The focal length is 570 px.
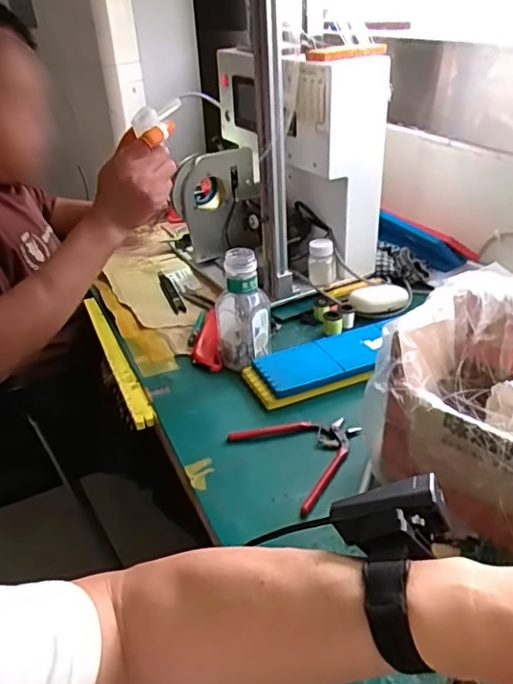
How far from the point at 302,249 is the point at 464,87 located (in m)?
0.40

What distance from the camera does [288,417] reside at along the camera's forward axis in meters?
0.67

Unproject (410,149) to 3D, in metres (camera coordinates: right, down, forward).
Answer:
(0.276, -0.345, 1.018)

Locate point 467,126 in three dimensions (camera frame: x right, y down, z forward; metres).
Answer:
(0.361, -0.368, 0.971)

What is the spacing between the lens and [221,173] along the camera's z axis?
0.94m

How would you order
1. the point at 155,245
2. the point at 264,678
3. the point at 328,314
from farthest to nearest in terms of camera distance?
the point at 155,245
the point at 328,314
the point at 264,678

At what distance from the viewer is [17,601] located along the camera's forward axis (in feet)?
1.09

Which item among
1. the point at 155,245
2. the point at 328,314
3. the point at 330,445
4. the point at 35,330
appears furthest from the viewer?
the point at 155,245

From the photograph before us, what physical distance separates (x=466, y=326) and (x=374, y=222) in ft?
1.21

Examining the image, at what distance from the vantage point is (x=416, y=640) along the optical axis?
0.30 metres

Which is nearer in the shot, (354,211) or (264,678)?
(264,678)

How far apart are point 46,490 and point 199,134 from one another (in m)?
0.67

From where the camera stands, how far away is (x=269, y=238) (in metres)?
0.86

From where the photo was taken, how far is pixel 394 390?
20.14 inches

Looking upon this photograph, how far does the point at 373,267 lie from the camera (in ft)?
3.06

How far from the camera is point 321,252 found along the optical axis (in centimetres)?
88.7

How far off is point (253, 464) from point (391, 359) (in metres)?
0.20

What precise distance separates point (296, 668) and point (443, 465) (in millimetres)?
227

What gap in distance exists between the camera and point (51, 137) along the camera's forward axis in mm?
854

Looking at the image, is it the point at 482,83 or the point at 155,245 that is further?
the point at 155,245

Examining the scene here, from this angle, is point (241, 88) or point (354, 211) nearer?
point (354, 211)

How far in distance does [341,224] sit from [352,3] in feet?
1.85

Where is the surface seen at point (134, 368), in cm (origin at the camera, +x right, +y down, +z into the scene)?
(-16.1, 3.4, 74.9)
